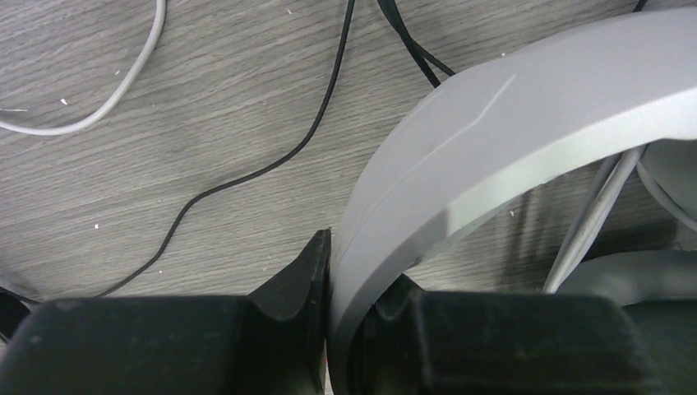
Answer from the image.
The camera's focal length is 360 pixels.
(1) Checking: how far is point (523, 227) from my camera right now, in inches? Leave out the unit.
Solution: 7.3
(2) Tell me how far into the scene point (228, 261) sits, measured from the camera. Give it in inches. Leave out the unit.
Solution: 8.3
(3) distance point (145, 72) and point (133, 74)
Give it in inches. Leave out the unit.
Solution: 0.4
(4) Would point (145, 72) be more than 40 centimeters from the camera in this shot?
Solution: no
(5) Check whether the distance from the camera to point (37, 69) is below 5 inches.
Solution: no
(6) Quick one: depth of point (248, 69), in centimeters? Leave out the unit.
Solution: 16.8
